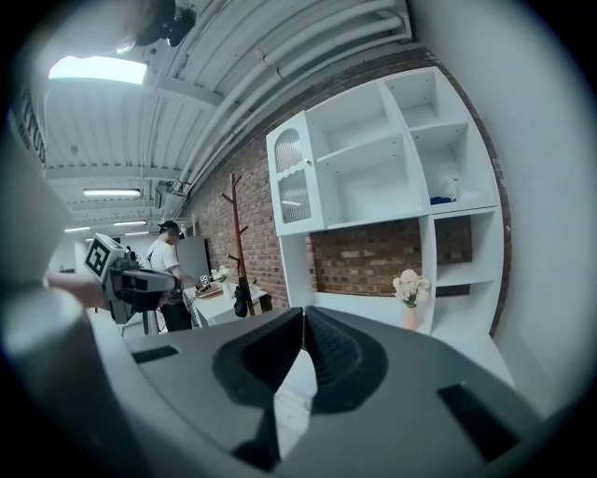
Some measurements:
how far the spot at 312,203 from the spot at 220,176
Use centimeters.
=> ~188 cm
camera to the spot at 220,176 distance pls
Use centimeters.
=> 182 cm or so.
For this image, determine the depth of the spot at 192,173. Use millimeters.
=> 1882 mm.
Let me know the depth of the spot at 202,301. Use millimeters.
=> I'd say 1194 mm.
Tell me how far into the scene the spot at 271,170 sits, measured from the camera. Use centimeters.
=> It's roughly 76 cm from the lens.
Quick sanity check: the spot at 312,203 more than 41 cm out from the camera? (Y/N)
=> Y
